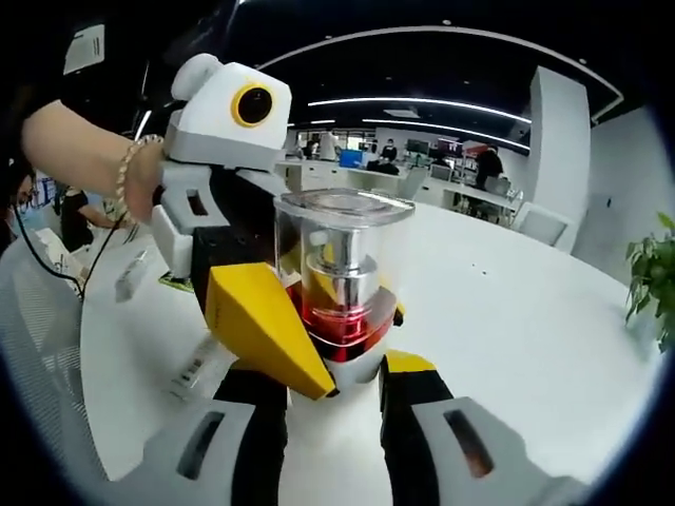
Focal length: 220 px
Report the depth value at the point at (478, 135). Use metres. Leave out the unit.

4.37

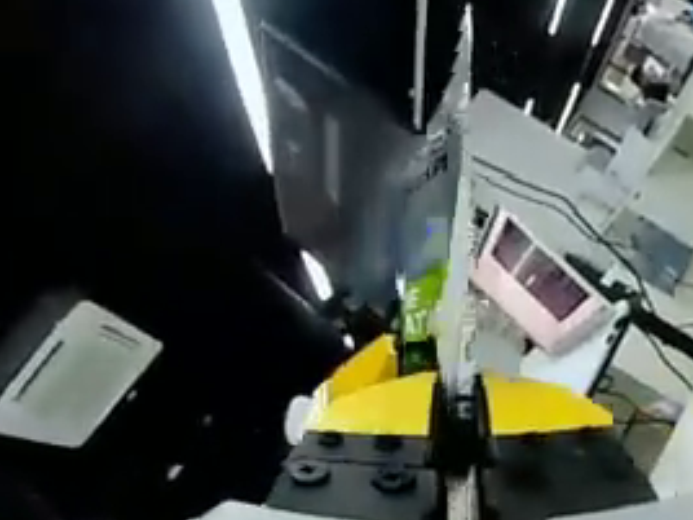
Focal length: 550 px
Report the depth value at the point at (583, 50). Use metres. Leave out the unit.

5.25

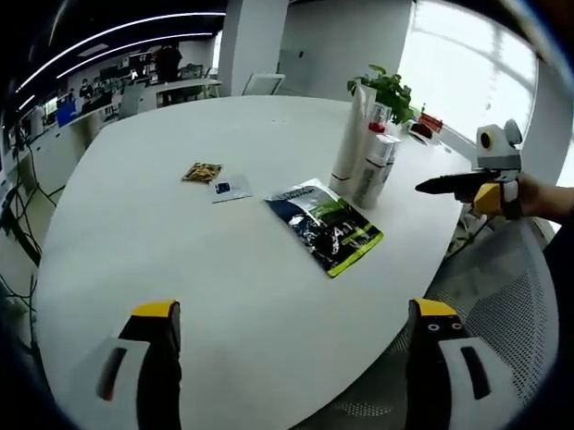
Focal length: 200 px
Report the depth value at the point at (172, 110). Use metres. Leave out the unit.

0.69

